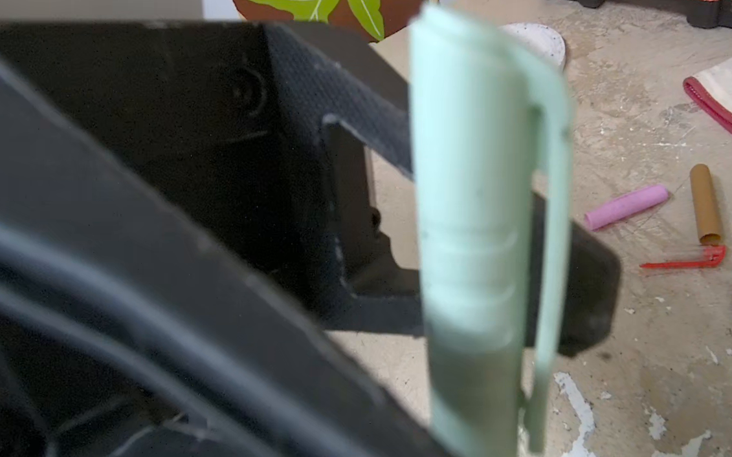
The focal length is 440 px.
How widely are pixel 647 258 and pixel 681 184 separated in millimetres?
66

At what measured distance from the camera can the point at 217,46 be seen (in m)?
0.091

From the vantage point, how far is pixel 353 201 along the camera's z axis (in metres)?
0.103

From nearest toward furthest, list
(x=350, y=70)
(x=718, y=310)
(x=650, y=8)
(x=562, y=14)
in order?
1. (x=350, y=70)
2. (x=718, y=310)
3. (x=650, y=8)
4. (x=562, y=14)

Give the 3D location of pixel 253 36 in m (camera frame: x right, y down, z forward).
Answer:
(-0.021, -0.035, 0.096)

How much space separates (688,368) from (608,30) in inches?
13.10

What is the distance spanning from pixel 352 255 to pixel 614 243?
240 mm

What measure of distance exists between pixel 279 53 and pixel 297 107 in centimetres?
1.0

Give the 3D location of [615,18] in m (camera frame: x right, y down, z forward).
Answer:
(0.255, -0.202, 0.414)

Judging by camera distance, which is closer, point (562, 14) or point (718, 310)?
point (718, 310)

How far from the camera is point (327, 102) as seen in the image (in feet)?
0.302

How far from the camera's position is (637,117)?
12.92 inches

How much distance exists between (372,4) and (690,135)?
0.428 metres

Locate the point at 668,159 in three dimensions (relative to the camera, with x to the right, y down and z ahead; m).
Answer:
(0.228, -0.049, 0.292)

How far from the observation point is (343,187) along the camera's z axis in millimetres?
101

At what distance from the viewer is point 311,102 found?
0.095 metres

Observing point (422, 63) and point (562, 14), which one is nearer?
point (422, 63)

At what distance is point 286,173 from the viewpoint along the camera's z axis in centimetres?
10.9

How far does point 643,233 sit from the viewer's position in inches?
10.57

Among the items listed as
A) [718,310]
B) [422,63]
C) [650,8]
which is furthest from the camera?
[650,8]

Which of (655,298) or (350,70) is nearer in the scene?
(350,70)

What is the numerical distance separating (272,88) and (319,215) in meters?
0.027

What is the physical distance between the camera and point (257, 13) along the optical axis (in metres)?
0.564
